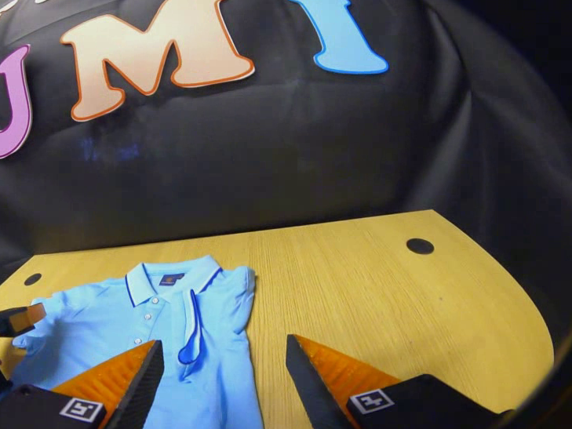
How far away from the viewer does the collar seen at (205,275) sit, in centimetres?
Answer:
36.2 centimetres from the camera.
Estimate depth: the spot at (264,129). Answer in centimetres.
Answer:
Around 42.3 centimetres.
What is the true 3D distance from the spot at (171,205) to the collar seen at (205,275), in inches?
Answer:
The distance is about 7.4 inches.
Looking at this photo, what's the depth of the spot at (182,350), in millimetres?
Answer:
I'd estimate 211 millimetres.
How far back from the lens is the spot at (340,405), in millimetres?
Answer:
Depth: 68 millimetres.
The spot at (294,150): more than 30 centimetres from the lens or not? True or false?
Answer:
true
